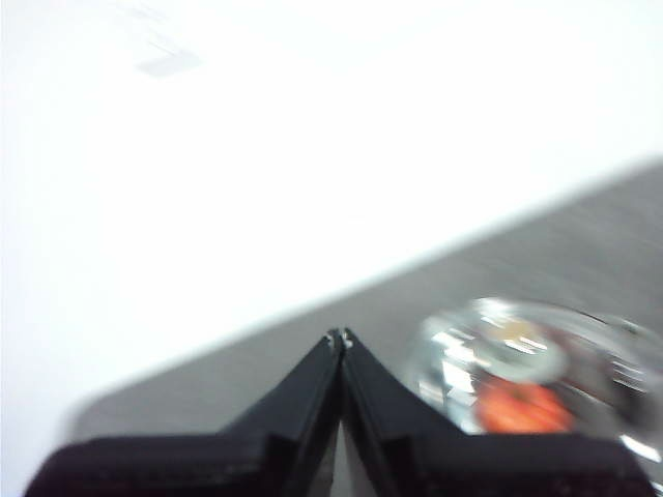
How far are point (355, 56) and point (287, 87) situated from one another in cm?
12.6

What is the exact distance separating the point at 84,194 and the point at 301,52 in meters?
0.407

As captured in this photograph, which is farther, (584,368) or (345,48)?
(345,48)

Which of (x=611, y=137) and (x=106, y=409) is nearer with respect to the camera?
(x=106, y=409)

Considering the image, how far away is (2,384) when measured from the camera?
0.770 meters

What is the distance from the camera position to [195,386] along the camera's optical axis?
785 mm

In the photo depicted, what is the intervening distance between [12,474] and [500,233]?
0.986 m

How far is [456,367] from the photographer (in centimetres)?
53.4

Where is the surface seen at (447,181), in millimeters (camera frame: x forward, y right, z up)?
(928, 213, 133)

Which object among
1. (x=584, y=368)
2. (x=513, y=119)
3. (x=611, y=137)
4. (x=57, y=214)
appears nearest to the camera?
(x=584, y=368)

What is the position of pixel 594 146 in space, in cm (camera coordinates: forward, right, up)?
(101.2, 54.5, 22.0)

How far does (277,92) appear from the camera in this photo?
2.519ft

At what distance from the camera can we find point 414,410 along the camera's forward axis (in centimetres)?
8.6

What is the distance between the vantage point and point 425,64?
825 millimetres

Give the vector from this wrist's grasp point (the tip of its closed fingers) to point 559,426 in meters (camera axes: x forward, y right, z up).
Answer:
(0.348, 0.224, -0.153)

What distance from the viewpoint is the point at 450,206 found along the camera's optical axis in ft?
3.115

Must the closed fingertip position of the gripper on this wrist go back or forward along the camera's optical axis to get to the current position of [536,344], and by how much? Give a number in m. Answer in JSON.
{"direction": "forward", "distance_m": 0.292}

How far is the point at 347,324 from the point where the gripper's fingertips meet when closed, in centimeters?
71.1

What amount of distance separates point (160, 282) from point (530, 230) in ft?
2.336

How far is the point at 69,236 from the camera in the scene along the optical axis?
74.5 cm

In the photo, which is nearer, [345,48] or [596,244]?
[345,48]

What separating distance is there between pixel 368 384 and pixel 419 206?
0.851 meters

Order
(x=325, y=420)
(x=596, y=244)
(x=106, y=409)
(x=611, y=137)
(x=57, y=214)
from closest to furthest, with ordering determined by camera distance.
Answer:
(x=325, y=420)
(x=57, y=214)
(x=106, y=409)
(x=596, y=244)
(x=611, y=137)

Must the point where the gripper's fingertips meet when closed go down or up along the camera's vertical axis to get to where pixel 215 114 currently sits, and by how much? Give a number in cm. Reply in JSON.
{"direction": "up", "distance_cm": 24.2}

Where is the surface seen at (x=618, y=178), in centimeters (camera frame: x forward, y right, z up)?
(104.8, 62.0, 15.6)

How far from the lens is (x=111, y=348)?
31.91 inches

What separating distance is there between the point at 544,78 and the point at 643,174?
34.1cm
